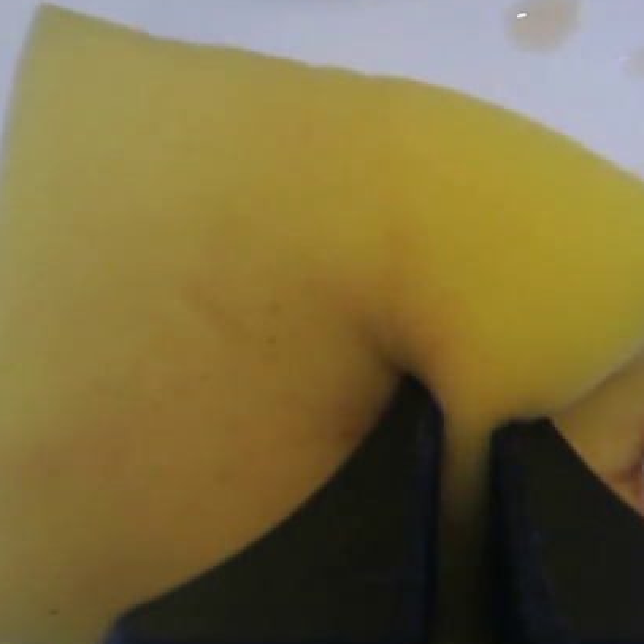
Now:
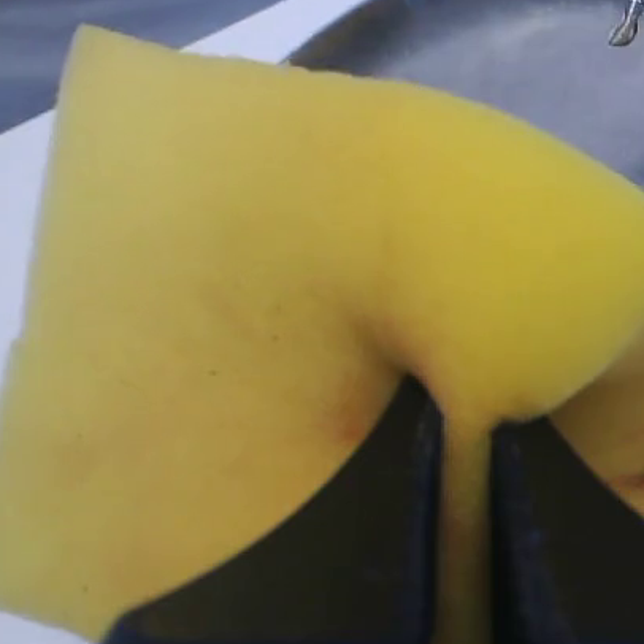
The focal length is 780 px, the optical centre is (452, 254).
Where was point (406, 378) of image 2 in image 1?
moved
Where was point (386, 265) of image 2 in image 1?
moved
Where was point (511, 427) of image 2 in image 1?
on the gripper
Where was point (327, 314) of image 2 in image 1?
moved
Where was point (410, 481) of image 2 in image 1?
on the gripper
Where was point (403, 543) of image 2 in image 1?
on the gripper
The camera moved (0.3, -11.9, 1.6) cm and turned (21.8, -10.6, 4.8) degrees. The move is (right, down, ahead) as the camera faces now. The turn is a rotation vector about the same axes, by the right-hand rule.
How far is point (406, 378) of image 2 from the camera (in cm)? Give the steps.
Same point in image 1: it moved, so can't triangulate
Depth ~ 12.0 cm
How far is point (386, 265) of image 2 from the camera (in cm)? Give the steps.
Same point in image 1: it moved, so can't triangulate
Depth ~ 12.3 cm
